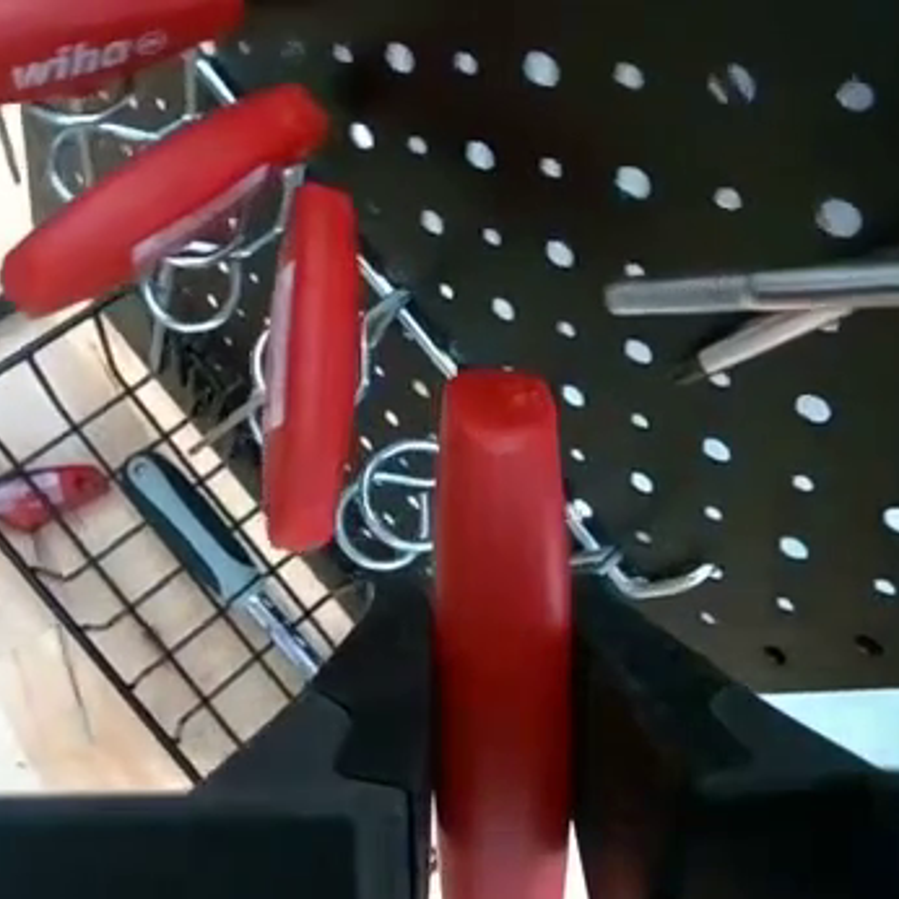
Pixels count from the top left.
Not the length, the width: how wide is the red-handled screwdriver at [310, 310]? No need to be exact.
Looks like 2 cm.
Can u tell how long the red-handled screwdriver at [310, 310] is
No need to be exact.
I'd guess 7 cm.
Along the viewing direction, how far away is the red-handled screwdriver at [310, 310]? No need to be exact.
The red-handled screwdriver at [310, 310] sits about 17 cm away.
